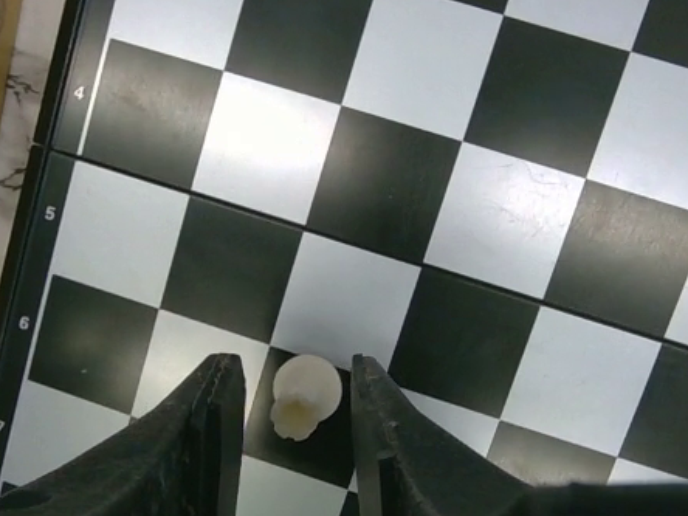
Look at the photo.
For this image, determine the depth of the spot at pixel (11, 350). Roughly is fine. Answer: around 184 mm
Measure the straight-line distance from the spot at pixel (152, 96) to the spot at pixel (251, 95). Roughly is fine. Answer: around 26 mm
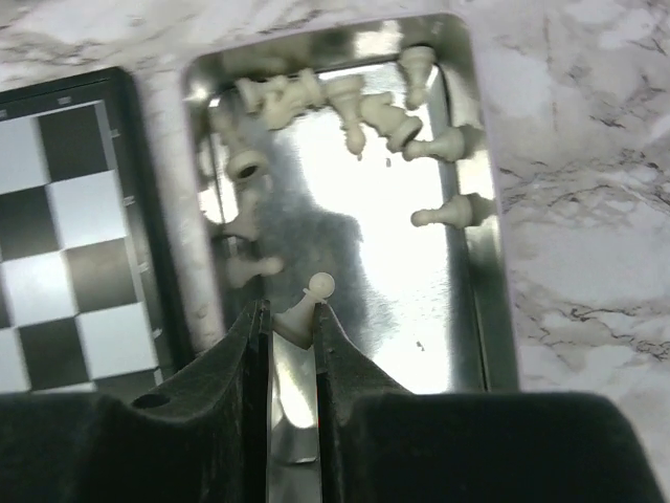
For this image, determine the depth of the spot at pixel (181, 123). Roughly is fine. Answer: around 221 mm
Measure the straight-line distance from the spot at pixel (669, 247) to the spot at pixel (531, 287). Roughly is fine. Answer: around 70 mm
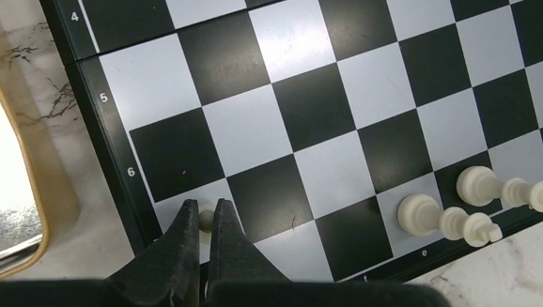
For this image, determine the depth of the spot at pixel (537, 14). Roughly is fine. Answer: around 213 mm
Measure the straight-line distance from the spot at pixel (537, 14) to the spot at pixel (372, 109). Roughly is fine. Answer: around 100 mm
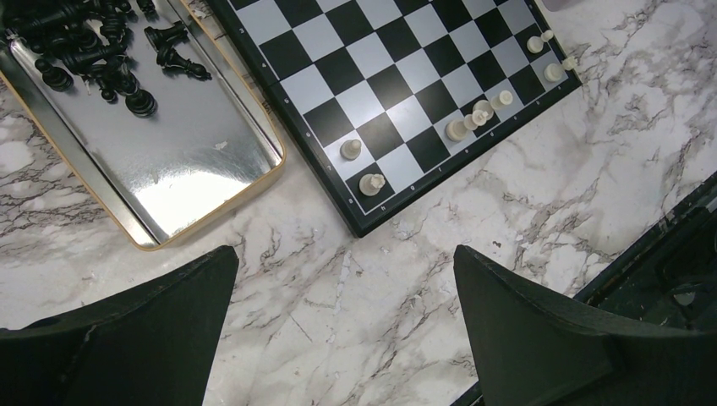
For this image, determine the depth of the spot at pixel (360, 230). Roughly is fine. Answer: around 300 mm
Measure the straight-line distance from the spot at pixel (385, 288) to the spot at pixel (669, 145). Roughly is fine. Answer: around 374 mm
